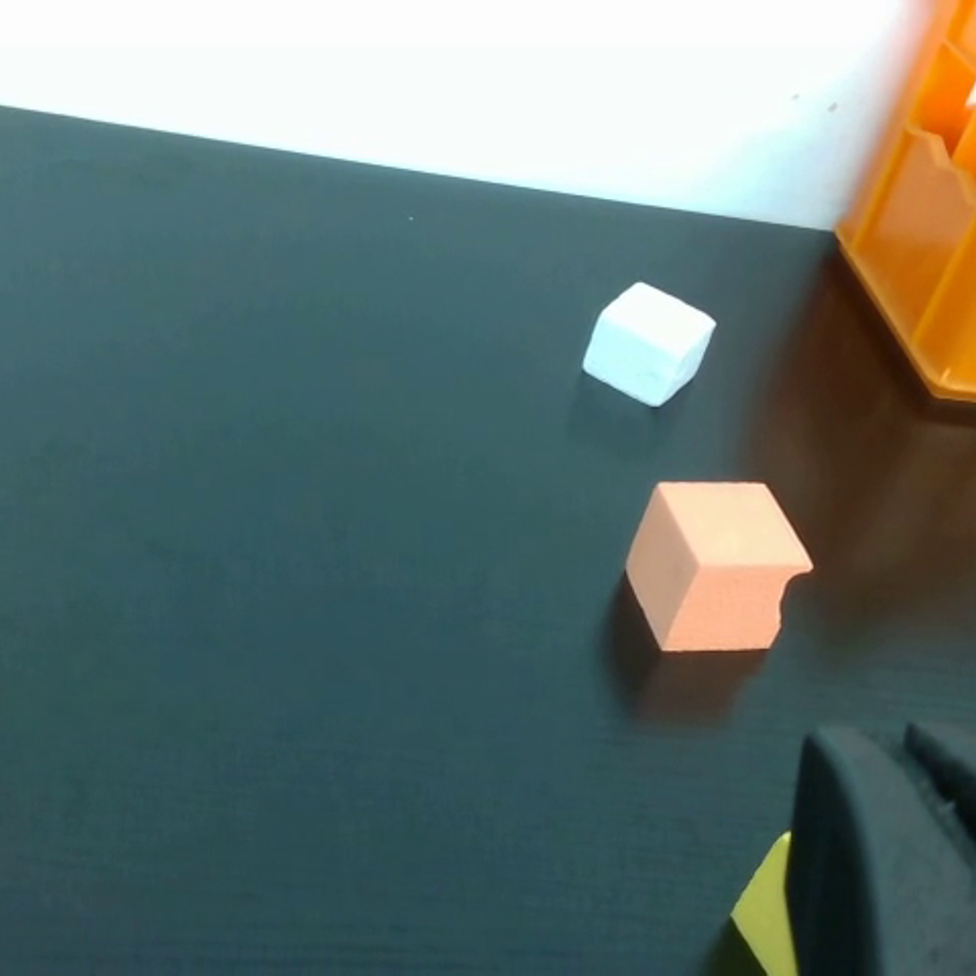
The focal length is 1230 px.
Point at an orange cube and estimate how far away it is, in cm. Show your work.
Pixel: (716, 554)
Endpoints: (627, 566), (812, 566)
Apparent size = 812 - 627 = 185 px
True size ≈ 5.9 cm
Depth = focal length * true size / apparent size = 1230 * 5.9 / 185 = 39.2 cm
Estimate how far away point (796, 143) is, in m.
0.61
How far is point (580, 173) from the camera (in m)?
0.61
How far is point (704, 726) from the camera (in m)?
0.36
